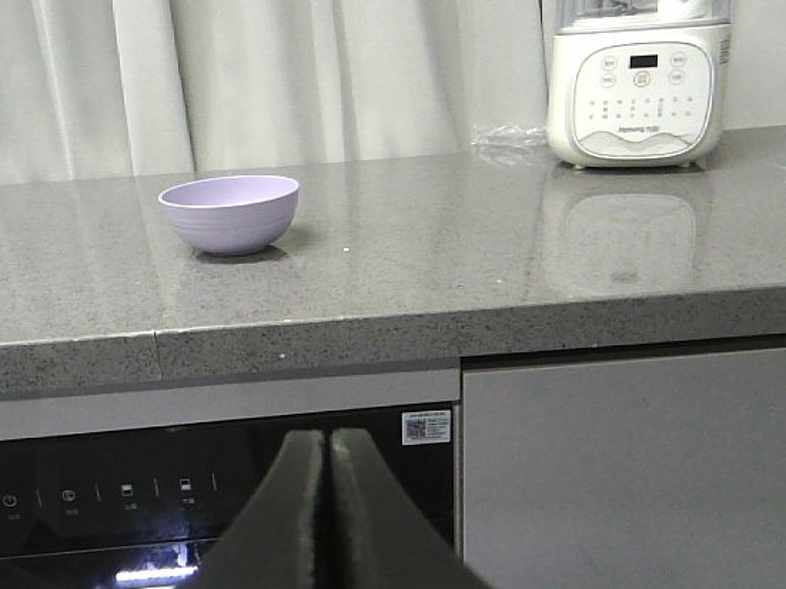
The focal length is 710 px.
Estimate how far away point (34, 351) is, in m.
0.513
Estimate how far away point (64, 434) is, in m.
0.560
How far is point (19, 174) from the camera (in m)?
1.107
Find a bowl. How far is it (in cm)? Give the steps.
Position in the image: (230, 214)
Endpoints: (169, 215), (293, 215)
Size in the image = 293 - 169 = 124 px
Actual size ≈ 11.2 cm
Distance = focal length * actual size / size in the image = 710 * 11.2 / 124 = 64.1 cm
